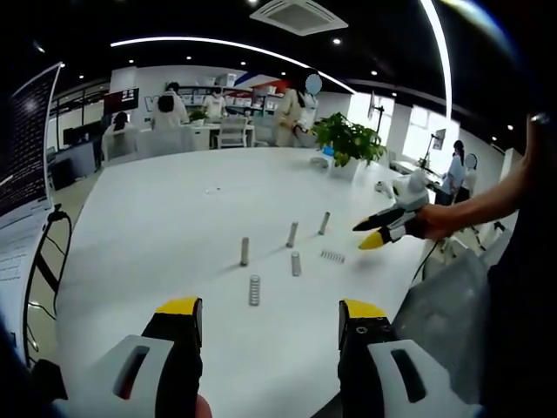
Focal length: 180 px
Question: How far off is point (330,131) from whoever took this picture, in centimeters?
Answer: 80.9 cm

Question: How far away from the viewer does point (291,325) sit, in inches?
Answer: 9.0 in

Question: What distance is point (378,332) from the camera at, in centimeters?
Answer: 6.5 cm

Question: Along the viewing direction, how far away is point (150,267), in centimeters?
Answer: 26.8 cm

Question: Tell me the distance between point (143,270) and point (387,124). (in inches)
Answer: 248.8 in

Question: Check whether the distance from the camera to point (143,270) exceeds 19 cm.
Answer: yes

